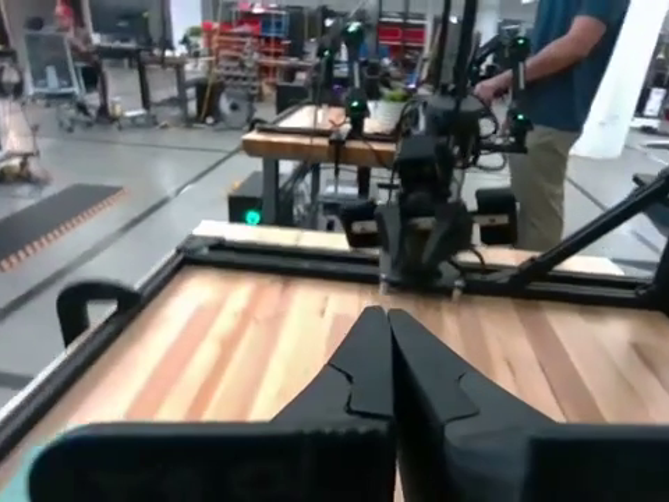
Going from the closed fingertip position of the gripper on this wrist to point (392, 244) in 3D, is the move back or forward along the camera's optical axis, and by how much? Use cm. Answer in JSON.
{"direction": "forward", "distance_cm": 35.9}

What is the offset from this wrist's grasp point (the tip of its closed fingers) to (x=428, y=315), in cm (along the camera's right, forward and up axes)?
(11.6, 50.7, -6.9)

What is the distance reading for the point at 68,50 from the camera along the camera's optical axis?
196.60 inches

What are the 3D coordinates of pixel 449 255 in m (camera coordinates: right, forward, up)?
(0.119, 0.464, -0.005)

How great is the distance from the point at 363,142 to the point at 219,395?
4.426ft

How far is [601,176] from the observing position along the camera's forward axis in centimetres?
414.9

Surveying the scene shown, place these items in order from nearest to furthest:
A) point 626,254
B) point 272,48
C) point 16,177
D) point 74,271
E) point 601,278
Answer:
point 601,278, point 74,271, point 626,254, point 16,177, point 272,48

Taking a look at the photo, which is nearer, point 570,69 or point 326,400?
point 326,400

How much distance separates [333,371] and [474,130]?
1.557 feet

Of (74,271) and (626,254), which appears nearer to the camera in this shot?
(74,271)

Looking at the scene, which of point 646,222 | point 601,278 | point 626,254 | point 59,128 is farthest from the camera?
point 59,128

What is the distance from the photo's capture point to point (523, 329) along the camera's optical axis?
1.959 ft

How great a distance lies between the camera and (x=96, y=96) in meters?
5.423

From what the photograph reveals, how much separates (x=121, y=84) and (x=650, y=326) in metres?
6.070

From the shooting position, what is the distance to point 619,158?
15.547 ft

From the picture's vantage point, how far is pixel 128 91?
548.6cm

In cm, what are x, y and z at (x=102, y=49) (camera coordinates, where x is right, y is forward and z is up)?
(-255.1, 503.2, 221.7)

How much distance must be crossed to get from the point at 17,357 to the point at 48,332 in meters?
0.171

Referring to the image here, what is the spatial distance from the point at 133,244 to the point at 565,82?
2.407 metres

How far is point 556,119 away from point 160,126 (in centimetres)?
500.1

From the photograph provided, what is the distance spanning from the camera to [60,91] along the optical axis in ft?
16.542

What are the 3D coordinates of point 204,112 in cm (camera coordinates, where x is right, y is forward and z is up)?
(-152.3, 534.7, 162.6)

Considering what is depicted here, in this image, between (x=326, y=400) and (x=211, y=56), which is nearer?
(x=326, y=400)

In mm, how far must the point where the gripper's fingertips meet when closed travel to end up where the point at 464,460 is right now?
54

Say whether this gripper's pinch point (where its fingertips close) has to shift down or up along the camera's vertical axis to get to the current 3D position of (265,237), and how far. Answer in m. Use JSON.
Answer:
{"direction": "up", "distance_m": 0.043}

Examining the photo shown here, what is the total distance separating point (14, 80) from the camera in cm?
490.5

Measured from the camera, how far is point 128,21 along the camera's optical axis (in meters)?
4.875
